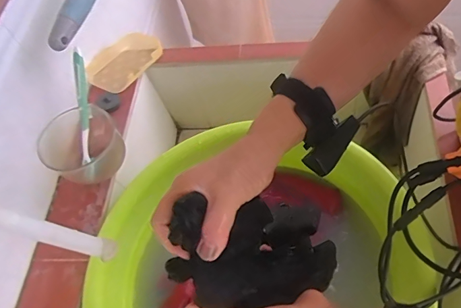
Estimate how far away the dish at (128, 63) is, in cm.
69.2
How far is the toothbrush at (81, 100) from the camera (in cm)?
55.7
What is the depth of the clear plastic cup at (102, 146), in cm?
56.6
